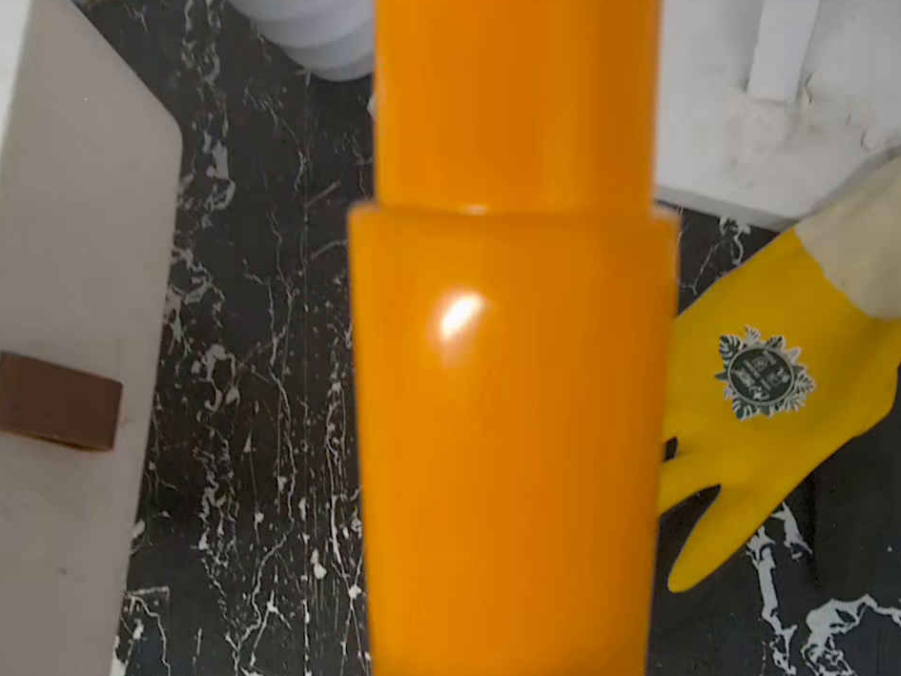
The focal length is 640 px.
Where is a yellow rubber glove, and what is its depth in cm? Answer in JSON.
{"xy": [790, 343], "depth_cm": 29.9}
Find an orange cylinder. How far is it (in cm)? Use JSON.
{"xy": [511, 244], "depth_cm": 5.8}
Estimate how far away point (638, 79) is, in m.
0.061
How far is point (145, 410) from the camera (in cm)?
21.4
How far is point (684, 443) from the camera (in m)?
0.298
